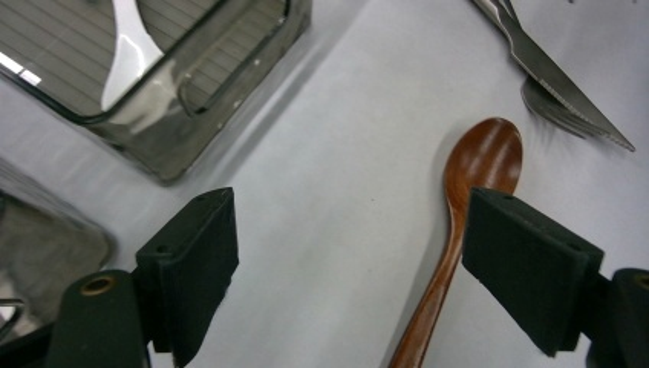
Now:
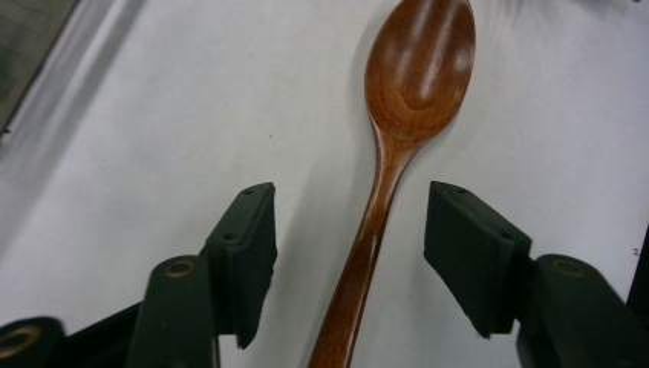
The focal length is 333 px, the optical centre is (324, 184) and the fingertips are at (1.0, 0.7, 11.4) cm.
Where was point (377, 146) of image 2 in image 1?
[449, 219]
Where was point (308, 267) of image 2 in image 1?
[389, 300]
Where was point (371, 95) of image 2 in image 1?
[447, 184]
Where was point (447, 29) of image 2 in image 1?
[505, 150]
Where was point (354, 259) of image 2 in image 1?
[427, 298]
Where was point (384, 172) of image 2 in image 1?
[454, 239]
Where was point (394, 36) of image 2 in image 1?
[468, 147]
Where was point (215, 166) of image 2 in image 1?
[330, 214]
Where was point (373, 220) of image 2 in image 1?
[444, 271]
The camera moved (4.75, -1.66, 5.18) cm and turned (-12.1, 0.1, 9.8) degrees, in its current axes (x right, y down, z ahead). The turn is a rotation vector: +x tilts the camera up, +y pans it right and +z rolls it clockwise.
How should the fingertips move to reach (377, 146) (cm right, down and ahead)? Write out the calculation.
In image 1: (449, 219)
Lens distortion: small
Without the rotation = (449, 219) rotated by (12.1, -0.1, -9.8) degrees = (447, 127)
Parallax in x = 447 - 377 = 70 px
Pixels from centre = 447 - 324 = 123 px
Depth = (focal length · move right - pixels from centre · move ahead) / parallax = (333 · 4.75 - 123 · 5.18) / 70 = (1581.75 - 637.14) / 70 = 944.61 / 70 = 13.5 cm
Right of the camera = (x - centre x) · depth / focal length = (377 - 324) · 13.5 / 333 = 2.1 cm
Down from the camera = (y - centre y) · depth / focal length = (146 - 184) · 13.5 / 333 = -1.5 cm
Offset = (right, down, depth) - fingertips = (2.1, -1.5, 13.5) - (1.0, 0.7, 11.4) = (1.1, -2.2, 2.1) cm
Is that point where the fingertips would close? no
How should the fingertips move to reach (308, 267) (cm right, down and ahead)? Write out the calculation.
In image 1: (389, 300)
Lens distortion: small
Without the rotation = (389, 300) rotated by (12.1, -0.1, -9.8) degrees = (398, 214)
Parallax in x = 398 - 308 = 90 px
Pixels from centre = 398 - 324 = 74 px
Depth = (focal length · move right - pixels from centre · move ahead) / parallax = (333 · 4.75 - 74 · 5.18) / 90 = (1581.75 - 383.32) / 90 = 1198.43 / 90 = 13.3 cm
Right of the camera = (x - centre x) · depth / focal length = (308 - 324) · 13.3 / 333 = -0.6 cm
Down from the camera = (y - centre y) · depth / focal length = (267 - 184) · 13.3 / 333 = 3.3 cm
Offset = (right, down, depth) - fingertips = (-0.6, 3.3, 13.3) - (1.0, 0.7, 11.4) = (-1.6, 2.6, 1.9) cm
Is that point where the fingertips would close? no
